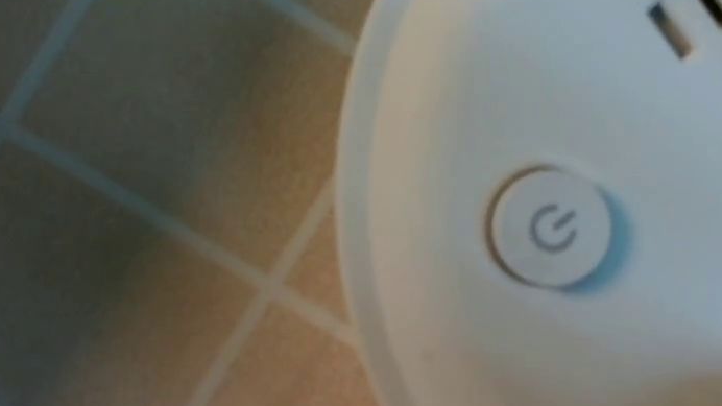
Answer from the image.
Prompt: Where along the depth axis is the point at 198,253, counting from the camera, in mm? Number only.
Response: 148

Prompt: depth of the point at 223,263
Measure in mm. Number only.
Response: 148

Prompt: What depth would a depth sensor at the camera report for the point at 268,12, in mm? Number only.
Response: 146

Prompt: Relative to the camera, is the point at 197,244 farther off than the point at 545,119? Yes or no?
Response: yes

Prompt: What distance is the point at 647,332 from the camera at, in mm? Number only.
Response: 118

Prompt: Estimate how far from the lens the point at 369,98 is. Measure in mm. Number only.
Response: 119

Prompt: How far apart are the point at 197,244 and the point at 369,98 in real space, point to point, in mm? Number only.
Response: 44

